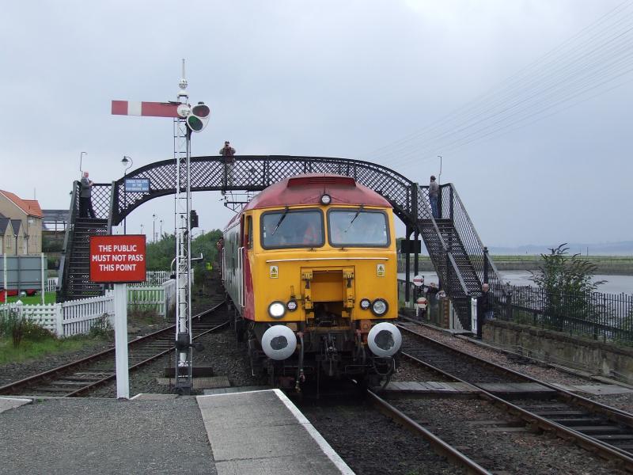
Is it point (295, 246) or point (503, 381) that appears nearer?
point (295, 246)

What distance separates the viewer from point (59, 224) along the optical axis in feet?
256

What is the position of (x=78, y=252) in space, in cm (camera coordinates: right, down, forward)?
(-789, 49, 2123)

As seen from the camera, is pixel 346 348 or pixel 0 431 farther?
pixel 346 348

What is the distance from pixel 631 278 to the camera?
52.7 m

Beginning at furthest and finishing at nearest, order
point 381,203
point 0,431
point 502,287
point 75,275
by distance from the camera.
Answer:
point 75,275 > point 502,287 > point 381,203 > point 0,431

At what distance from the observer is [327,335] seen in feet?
29.4

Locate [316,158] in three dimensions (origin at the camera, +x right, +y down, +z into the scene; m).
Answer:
(0.01, -2.82, 22.91)

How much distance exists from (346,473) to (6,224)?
50.7 meters

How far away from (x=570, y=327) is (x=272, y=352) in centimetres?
813

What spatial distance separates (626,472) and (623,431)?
5.63ft

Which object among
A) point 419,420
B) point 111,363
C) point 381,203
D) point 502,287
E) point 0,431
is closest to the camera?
point 0,431

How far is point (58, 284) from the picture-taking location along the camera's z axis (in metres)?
19.9

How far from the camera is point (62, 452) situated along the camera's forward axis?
583 centimetres

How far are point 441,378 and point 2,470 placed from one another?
25.8 ft

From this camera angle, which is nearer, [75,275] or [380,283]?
[380,283]

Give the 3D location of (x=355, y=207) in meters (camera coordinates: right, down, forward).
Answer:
(0.59, -0.46, 9.72)

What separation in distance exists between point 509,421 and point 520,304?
8.39m

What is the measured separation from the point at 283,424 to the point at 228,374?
217 inches

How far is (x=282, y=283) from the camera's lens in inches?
359

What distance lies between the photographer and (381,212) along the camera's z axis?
9.89m

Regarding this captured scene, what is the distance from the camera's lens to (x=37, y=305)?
640 inches

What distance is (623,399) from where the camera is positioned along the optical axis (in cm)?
977
